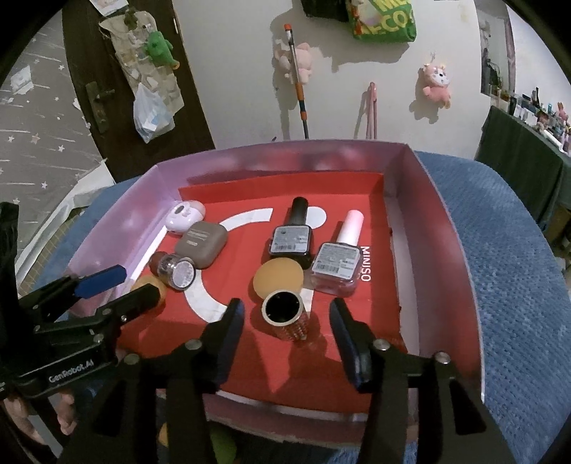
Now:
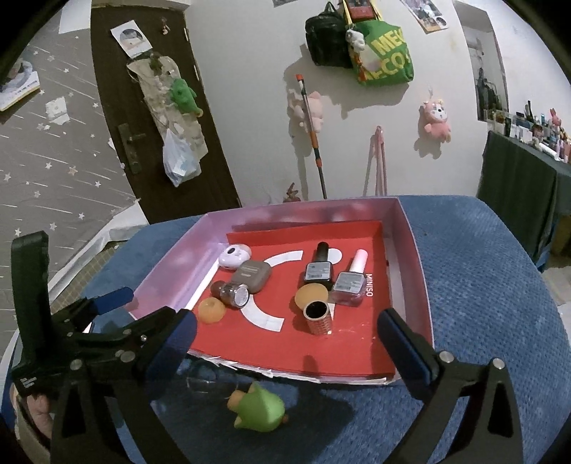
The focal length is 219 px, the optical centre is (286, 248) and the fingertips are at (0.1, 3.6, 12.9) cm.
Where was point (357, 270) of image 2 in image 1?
[348, 241]
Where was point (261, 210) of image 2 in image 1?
[224, 155]
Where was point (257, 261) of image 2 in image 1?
[211, 223]
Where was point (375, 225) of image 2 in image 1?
[375, 178]
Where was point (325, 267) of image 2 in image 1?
[301, 235]
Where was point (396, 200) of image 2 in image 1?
[405, 146]
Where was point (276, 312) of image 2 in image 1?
[229, 299]
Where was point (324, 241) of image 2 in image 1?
[302, 195]
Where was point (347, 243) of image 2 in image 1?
[334, 200]
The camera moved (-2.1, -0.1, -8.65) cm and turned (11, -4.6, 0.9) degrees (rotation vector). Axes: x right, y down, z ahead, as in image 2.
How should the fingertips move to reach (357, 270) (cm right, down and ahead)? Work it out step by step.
Same point in image 1: (348, 241)
Lens distortion: too large to triangulate
Depth ≈ 24.7 cm
Right of the camera ≈ 8.3 cm
Down from the camera ≈ 2.6 cm
Offset = (right, down, depth) − fingertips = (8.3, 2.6, 24.7) − (0.1, 3.6, 12.9) = (8.2, -1.0, 11.8) cm
Between the fingers? no
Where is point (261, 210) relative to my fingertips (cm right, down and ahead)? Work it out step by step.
Same point in image 1: (224, 155)
Lens distortion: too large to triangulate
Depth ≈ 33.7 cm
Right of the camera = (x − centre x) × depth / focal length = (261 − 286) × 33.7 / 219 = -3.8 cm
Down from the camera = (y − centre y) × depth / focal length = (210 − 248) × 33.7 / 219 = -5.8 cm
Offset = (right, down, depth) − fingertips = (-3.8, -5.8, 33.7) − (0.1, 3.6, 12.9) = (-3.9, -9.4, 20.8) cm
Between the fingers? no
